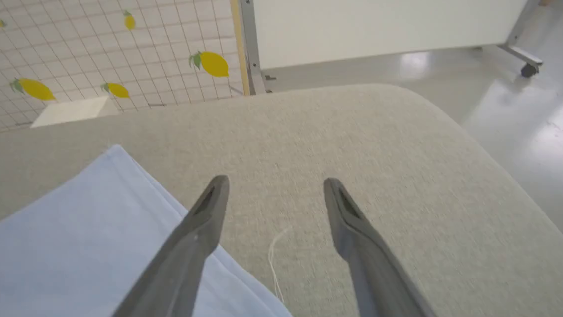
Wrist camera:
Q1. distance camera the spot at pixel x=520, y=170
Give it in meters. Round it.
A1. 0.73 meters, roughly.

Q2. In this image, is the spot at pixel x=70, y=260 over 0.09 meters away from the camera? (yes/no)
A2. yes

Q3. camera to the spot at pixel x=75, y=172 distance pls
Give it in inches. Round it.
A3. I'd say 10 inches.

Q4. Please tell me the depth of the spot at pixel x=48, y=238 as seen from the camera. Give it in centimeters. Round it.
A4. 20 centimeters.

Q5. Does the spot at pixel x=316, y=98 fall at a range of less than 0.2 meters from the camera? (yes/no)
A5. no

